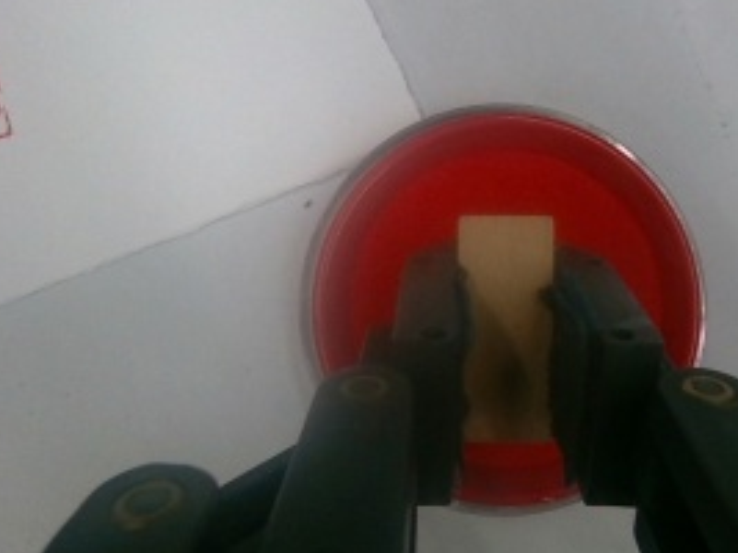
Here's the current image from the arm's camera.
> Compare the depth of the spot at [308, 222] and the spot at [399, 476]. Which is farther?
the spot at [308, 222]
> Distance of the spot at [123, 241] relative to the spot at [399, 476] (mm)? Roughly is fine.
91 mm
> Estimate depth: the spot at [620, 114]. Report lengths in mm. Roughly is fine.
127 mm
